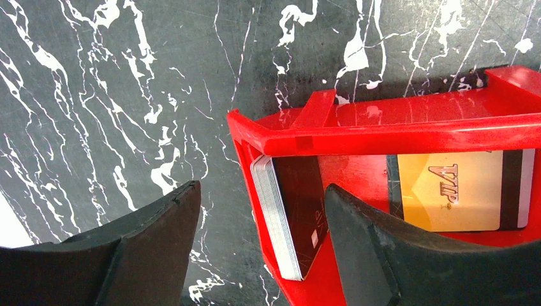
How far is the spot at (x=50, y=150) from me, looking through this camera, in centimeters?
Answer:
28
Please estimate how far the spot at (x=310, y=198) lies from the spot at (x=50, y=150). Measure in centimeters.
Answer:
27
Estimate the distance that separates the spot at (x=479, y=67) and the spot at (x=134, y=198). Measure in centimeters.
Answer:
29
Tell me which of the spot at (x=134, y=198) and the spot at (x=342, y=76) sits nearer to the lens.
Answer:
spot at (x=342, y=76)
Tell me: the spot at (x=522, y=141) or the spot at (x=92, y=48), which is nearer the camera?
Answer:
spot at (x=522, y=141)
